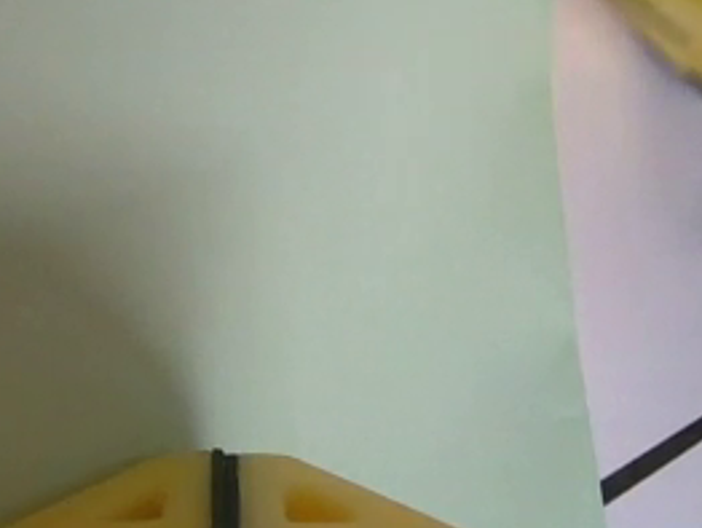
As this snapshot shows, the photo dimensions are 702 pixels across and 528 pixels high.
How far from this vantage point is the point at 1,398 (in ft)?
0.273

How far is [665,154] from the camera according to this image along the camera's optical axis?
6.68 inches

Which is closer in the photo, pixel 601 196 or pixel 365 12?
pixel 365 12

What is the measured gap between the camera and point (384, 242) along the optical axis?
119mm

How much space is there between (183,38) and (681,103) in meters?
0.104

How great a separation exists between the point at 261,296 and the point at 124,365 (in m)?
0.017

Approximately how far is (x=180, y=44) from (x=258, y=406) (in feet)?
0.118

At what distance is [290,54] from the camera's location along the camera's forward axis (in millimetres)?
105

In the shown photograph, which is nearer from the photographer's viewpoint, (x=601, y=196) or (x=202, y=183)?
(x=202, y=183)

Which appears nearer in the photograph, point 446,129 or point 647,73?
point 446,129

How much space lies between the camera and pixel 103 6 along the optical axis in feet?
0.284

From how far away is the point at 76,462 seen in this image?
90mm

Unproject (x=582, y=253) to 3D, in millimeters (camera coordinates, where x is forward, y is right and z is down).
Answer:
(152, 31, -2)

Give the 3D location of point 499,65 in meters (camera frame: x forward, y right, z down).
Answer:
(0.133, 0.018, -0.025)

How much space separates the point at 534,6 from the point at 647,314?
0.054m

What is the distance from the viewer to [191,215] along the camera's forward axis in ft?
0.317

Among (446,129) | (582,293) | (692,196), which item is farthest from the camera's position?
(692,196)

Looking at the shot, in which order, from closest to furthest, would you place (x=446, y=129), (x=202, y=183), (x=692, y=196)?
(x=202, y=183)
(x=446, y=129)
(x=692, y=196)

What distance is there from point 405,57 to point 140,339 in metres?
0.046

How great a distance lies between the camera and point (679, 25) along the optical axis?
13.3 centimetres

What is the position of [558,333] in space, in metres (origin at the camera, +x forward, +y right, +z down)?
(0.148, 0.027, 0.009)

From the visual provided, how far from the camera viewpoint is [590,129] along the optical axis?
5.95 inches
